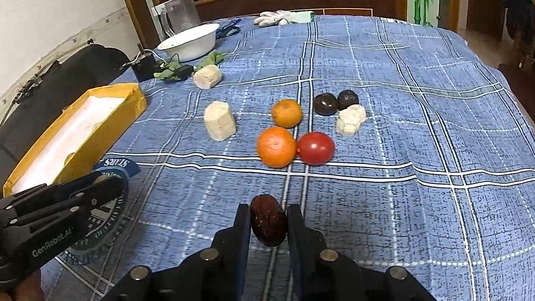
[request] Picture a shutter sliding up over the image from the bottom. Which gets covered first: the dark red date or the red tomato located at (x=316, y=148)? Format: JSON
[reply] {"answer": "the dark red date"}
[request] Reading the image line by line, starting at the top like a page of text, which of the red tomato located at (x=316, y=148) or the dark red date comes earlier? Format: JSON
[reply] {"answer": "the red tomato"}
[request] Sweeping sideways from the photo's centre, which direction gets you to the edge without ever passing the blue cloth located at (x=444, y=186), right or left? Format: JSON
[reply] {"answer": "left"}
